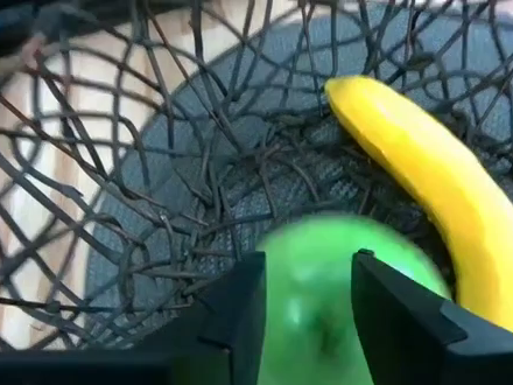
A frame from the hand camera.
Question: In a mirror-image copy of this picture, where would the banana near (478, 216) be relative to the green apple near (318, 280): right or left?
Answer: left

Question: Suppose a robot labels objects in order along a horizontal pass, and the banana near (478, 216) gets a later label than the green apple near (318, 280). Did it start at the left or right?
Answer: left

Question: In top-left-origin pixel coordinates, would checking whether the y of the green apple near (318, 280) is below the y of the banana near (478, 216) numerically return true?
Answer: no

